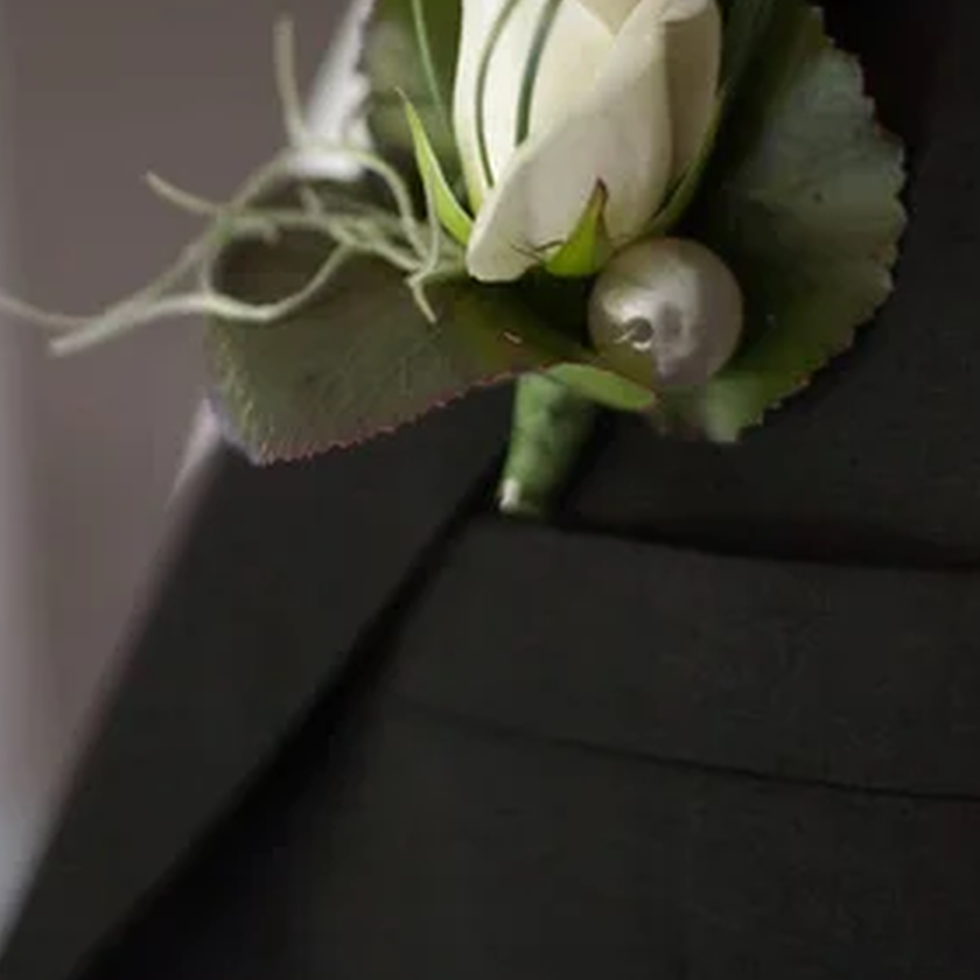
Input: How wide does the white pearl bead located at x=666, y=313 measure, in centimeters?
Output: 2.0 centimetres
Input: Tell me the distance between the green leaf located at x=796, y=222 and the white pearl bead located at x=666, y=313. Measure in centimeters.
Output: 2.5 centimetres
